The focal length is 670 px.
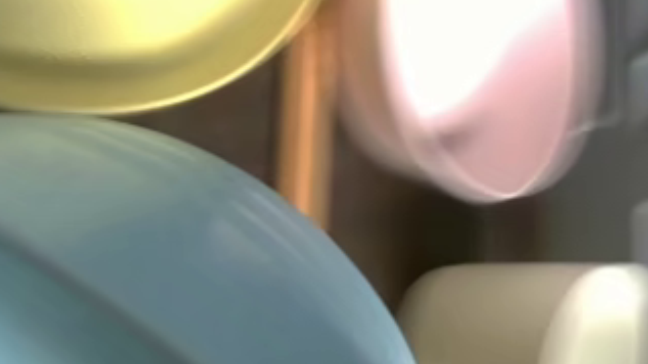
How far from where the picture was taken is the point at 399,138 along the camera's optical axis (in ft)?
0.74

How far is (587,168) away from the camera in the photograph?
33.3 centimetres

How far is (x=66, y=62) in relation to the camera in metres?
0.20

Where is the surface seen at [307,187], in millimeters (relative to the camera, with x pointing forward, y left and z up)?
(249, 5, -2)

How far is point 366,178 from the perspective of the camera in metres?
0.27

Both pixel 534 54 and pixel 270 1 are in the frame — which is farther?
pixel 534 54

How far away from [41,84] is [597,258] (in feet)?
0.88

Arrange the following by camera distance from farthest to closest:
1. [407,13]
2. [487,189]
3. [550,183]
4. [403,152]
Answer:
[550,183]
[407,13]
[487,189]
[403,152]

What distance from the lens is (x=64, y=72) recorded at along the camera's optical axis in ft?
0.66

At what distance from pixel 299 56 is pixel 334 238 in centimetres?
7.0

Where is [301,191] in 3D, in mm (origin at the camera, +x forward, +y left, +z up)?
(248, 7, -4)

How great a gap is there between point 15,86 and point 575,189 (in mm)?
262

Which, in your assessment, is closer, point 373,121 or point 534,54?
point 373,121

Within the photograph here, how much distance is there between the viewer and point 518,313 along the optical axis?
0.23 metres

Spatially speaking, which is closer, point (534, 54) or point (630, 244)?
point (534, 54)

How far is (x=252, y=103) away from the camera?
24.0 centimetres

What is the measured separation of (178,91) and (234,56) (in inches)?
0.91

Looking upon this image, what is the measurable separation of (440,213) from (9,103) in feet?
0.58

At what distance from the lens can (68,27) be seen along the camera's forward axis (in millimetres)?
202

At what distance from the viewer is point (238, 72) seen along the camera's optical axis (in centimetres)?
21.6

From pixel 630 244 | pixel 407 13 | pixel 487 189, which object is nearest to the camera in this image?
pixel 487 189

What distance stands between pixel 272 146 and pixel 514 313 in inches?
4.19

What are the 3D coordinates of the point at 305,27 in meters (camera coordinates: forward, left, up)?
(0.250, 0.006, 0.055)
